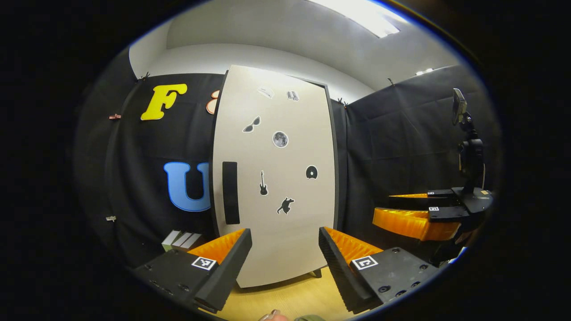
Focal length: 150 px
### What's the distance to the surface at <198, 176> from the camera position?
68.3 centimetres.

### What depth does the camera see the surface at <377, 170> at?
100.9 centimetres, roughly.

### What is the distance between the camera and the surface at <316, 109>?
About 46.0 centimetres from the camera.

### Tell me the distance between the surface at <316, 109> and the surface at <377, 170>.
It comes to 90.2 centimetres.

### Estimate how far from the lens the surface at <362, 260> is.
Roughly 6.0 centimetres.

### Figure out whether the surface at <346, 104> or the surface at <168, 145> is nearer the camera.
Should be the surface at <168, 145>.

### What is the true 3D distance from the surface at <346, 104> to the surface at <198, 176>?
About 162.4 centimetres.

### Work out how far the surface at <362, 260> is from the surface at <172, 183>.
About 85.1 centimetres, straight-line.

